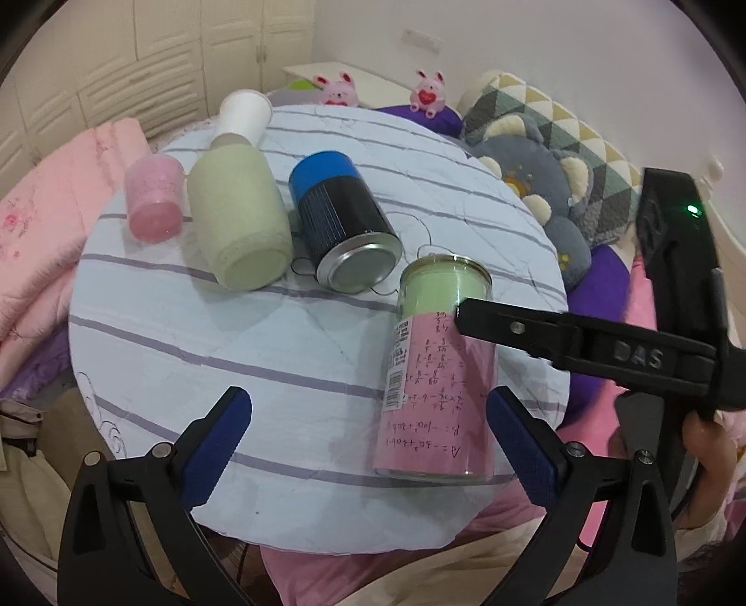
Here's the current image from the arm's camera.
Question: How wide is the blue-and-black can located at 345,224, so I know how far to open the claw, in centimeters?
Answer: About 6.1 centimeters across.

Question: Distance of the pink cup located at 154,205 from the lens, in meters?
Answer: The pink cup located at 154,205 sits about 0.186 meters away.

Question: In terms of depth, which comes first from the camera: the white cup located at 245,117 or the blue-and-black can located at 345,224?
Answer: the blue-and-black can

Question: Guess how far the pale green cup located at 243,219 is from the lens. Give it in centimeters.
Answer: 17.2 centimeters, roughly.

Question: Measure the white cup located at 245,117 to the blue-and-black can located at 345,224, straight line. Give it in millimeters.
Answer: It comes to 217 millimeters.

